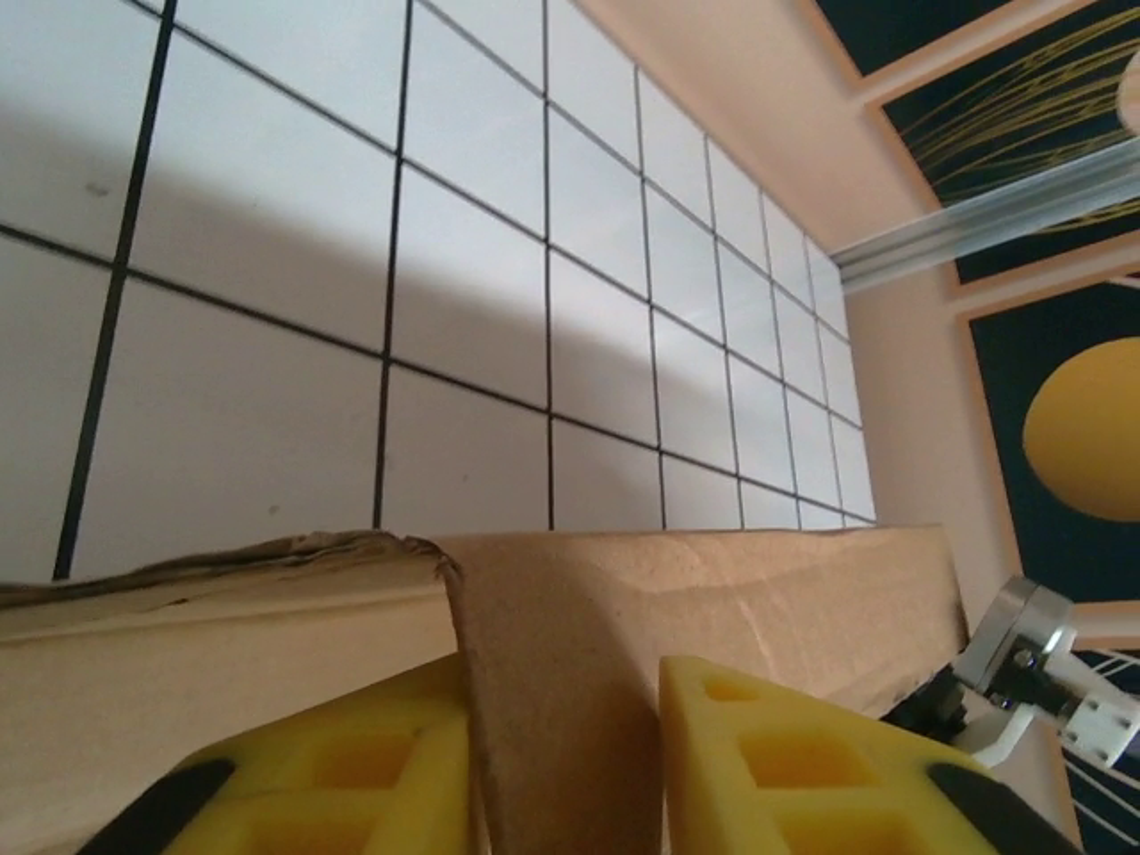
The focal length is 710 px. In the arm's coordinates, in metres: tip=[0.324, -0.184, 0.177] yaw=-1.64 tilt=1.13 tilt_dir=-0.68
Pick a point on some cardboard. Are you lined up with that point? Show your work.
Cardboard: pixel (129, 672)
Where the gripper would land if lowered straight down: (577, 688)
Offset right in the picture ~ 0.000 m
Offset up in the picture ~ 0.005 m
Picture right, in the arm's axes = (cos(yaw), sin(yaw)) = (cos(-1.64), sin(-1.64)) = (-0.069, -0.998)
Picture up, in the arm's axes = (-sin(yaw), cos(yaw)) = (0.998, -0.069)
Move = offset right * picture right + offset up * picture up = 0.000 * (-0.069, -0.998) + 0.005 * (0.998, -0.069) = (0.005, 0.000) m
Target = tip + move = (0.324, -0.184) + (0.005, 0.000) = (0.329, -0.184) m
Length of the move = sqrt(0.005**2 + 0.000**2) = 0.005 m
Lined up (within 0.02 m)? 0.005 < 0.02, so yes
